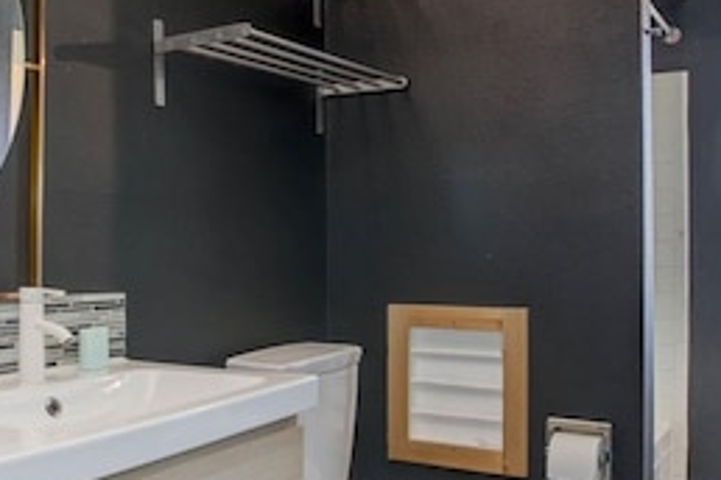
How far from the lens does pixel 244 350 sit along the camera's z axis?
236cm

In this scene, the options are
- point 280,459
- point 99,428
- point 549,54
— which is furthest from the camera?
point 549,54

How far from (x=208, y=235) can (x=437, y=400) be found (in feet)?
2.97

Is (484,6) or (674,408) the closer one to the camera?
(484,6)

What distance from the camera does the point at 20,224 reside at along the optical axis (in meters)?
1.66

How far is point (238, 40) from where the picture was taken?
2.04 metres

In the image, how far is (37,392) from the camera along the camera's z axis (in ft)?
4.79

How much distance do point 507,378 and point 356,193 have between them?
71 centimetres

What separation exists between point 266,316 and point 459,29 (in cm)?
101

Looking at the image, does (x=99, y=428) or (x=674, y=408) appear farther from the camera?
(x=674, y=408)

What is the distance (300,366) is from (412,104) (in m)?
0.93

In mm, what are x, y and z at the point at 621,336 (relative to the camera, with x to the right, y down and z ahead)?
(669, 255, 2457)

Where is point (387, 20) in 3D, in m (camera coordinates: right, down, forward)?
(0.07, -0.67, 2.75)

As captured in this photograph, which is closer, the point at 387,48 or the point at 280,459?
the point at 280,459

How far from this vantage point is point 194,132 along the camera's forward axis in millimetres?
2171

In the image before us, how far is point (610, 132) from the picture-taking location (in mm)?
2482

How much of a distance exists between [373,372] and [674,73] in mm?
2046

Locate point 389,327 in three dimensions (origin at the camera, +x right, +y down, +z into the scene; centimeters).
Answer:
(8, 27, 274)

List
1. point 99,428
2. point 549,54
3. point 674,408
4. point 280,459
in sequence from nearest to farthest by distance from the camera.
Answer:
point 99,428 < point 280,459 < point 549,54 < point 674,408

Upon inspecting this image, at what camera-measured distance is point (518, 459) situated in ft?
8.39

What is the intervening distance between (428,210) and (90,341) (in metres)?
1.26

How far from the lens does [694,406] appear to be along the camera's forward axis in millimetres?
3934

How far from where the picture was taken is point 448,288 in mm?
2678
